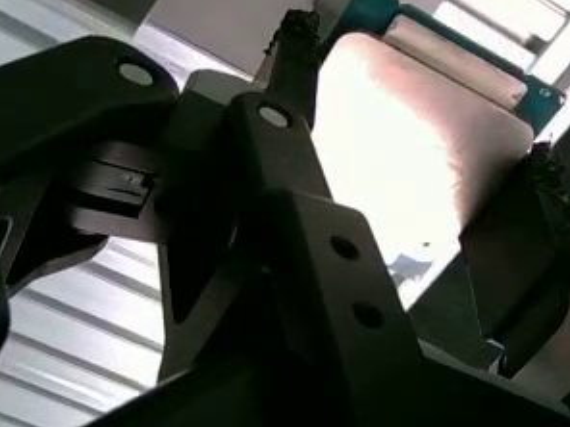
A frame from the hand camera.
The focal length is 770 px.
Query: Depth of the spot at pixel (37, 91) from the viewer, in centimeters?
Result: 9.6 centimeters.
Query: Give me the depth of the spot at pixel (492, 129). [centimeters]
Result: 14.0 centimeters.
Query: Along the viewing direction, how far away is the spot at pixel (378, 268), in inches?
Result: 3.4 inches.
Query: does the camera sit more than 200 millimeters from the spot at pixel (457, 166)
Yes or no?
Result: No.
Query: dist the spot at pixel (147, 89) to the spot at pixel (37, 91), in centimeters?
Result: 1.6 centimeters.
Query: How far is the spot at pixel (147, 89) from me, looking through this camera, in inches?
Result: 4.2 inches.
